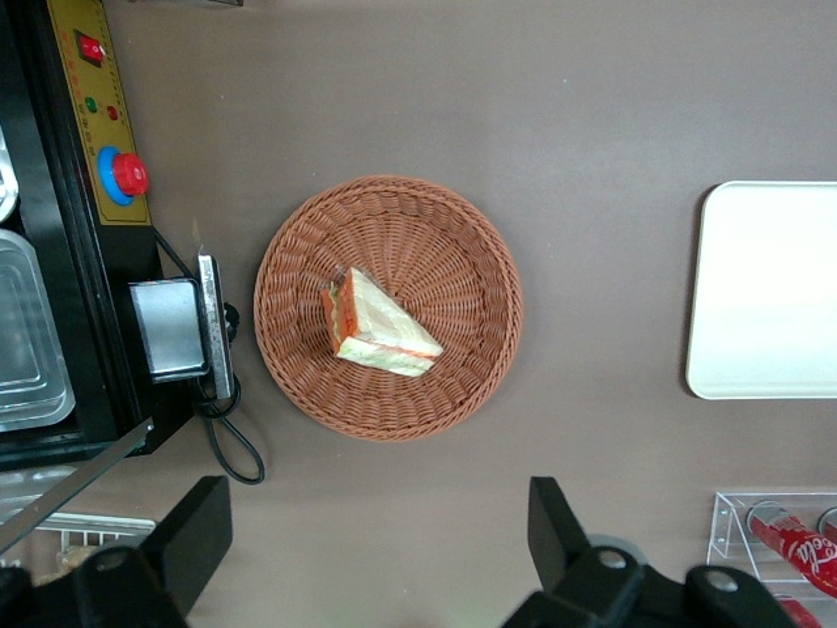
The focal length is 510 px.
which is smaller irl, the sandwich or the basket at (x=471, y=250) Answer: The sandwich
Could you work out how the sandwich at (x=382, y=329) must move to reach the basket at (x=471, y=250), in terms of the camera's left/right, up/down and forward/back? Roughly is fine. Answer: Right 95mm, up 87mm and forward 71mm
